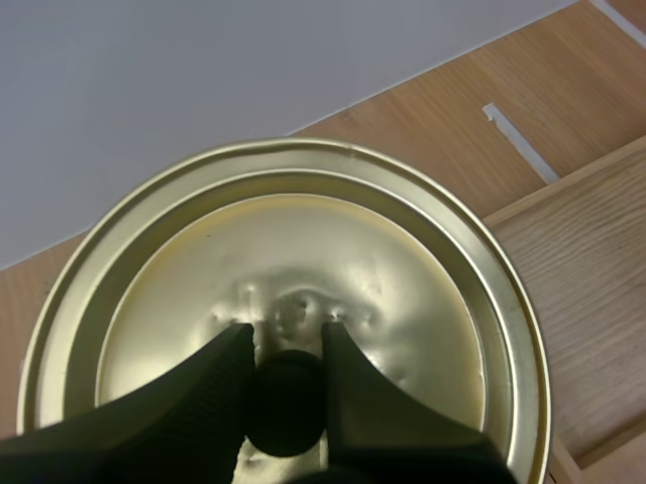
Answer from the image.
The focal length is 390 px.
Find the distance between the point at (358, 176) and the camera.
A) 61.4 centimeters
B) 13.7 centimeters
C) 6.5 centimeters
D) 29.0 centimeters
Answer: B)
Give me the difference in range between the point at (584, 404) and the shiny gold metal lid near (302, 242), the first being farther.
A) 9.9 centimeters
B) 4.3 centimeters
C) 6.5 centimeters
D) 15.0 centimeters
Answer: A)
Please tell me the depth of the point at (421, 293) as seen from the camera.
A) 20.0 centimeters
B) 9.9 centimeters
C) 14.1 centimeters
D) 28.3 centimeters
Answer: C)
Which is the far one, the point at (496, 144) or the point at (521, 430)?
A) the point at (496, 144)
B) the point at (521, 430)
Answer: A)
